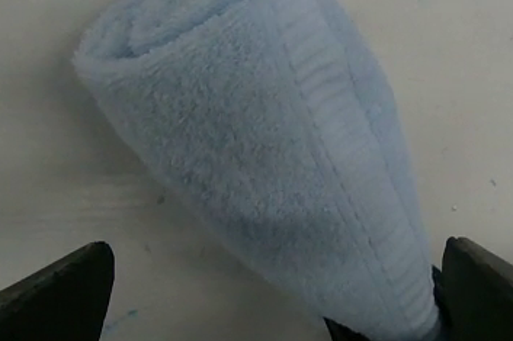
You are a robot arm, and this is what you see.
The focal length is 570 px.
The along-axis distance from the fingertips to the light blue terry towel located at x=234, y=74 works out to 0.046 metres.
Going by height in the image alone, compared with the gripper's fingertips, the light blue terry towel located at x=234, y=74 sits higher.
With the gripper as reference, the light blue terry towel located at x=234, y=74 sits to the left.
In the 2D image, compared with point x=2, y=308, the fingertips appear higher.
